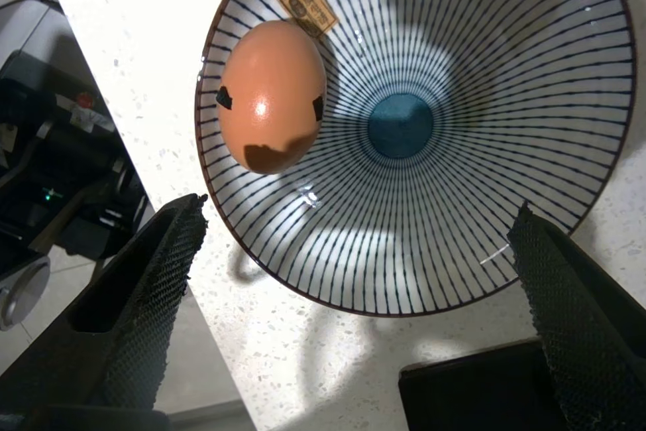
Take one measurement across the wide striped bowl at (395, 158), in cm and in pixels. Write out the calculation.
Real size ≈ 18.0 cm
Opposite edges: (199, 158), (618, 158)
Size in the image = 618 − 199 = 419 px
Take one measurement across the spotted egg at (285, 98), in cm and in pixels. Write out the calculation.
Real size ≈ 3.9 cm
Opposite edges: (218, 90), (323, 103)
Size in the image = √((323 − 218)² + (103 − 90)²) = 106 px
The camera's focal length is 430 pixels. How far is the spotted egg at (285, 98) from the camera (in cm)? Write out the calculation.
Distance from the camera = focal length × real size ÷ size in the image = 430 × 3.9 ÷ 106 = 15.8 cm
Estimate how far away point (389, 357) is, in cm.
26.9
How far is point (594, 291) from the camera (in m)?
0.092
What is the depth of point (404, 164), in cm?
20.7
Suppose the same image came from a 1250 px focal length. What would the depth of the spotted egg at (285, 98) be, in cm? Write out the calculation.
Distance from the camera = focal length × real size ÷ size in the image = 1250 × 3.9 ÷ 106 = 46.0 cm
